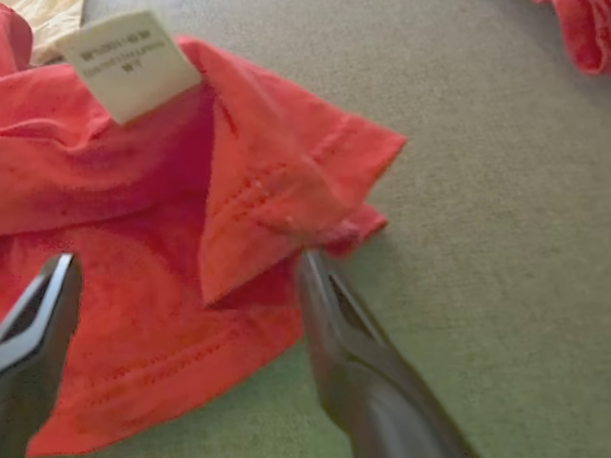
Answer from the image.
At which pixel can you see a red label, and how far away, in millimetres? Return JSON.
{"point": null, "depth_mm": null}
Where along the depth axis is the white care label, counting from the camera? I need it in millimetres. Return JSON.
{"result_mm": 130}
How far from the surface at (246, 27) is the surface at (403, 446)? I need it in millimetres. Return JSON.
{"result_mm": 234}
